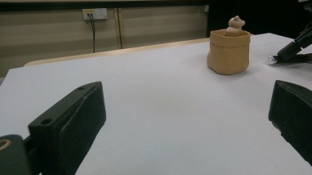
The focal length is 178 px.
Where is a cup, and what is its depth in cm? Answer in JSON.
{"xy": [228, 54], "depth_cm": 33.2}
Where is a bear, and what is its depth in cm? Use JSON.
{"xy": [234, 25], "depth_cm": 35.6}
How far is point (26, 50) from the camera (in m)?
1.254
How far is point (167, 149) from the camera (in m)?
0.193
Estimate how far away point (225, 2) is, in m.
1.415
